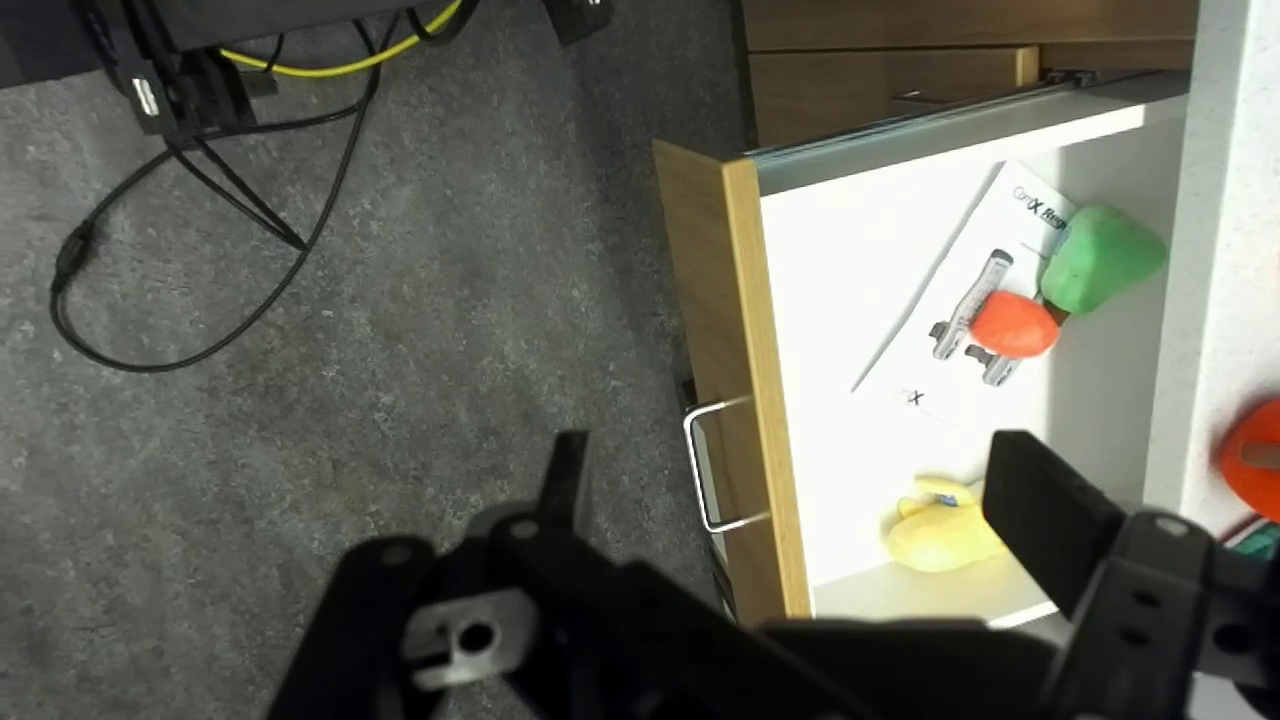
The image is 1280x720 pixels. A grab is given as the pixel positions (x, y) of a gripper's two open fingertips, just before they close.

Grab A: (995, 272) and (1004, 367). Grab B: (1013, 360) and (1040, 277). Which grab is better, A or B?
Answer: A

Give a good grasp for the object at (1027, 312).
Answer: [[1008, 370], [1011, 264]]

